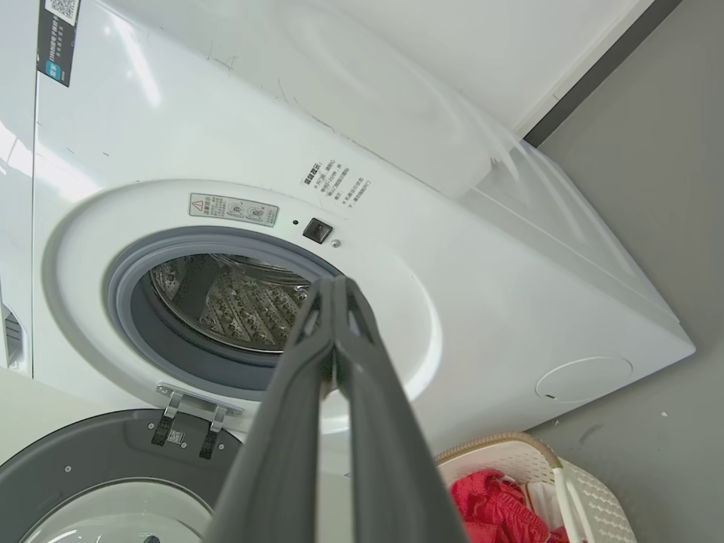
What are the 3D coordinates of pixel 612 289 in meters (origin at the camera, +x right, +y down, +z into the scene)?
(0.260, 0.018, 0.406)

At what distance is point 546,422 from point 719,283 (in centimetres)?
29.4

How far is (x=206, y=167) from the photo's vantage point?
0.938 feet

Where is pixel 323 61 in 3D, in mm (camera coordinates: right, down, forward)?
(-39, -215, 372)

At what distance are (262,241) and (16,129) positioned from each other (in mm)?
219

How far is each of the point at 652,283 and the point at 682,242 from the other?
6.8cm

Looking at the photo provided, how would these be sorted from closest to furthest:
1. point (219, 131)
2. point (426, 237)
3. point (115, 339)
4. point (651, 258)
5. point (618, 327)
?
1. point (219, 131)
2. point (426, 237)
3. point (618, 327)
4. point (115, 339)
5. point (651, 258)

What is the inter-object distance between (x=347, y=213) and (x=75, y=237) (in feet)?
0.933

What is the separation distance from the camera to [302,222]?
1.136ft

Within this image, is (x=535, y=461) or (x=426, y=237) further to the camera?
(x=535, y=461)

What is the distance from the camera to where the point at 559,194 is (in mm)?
596

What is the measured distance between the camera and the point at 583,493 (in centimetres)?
40.5

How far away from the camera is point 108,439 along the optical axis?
0.499 meters

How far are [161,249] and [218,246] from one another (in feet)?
0.215

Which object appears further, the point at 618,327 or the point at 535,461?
the point at 535,461

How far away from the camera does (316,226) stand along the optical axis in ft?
1.142

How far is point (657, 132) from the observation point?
0.640 metres

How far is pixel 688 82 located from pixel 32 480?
3.715 ft

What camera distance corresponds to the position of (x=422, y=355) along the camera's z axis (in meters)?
0.485

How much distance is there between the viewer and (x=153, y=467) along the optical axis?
1.687ft

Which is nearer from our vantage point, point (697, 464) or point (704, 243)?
point (697, 464)

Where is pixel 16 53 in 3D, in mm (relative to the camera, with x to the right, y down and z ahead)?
(-243, -154, 230)

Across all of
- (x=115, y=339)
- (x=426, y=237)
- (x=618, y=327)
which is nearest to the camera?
(x=426, y=237)
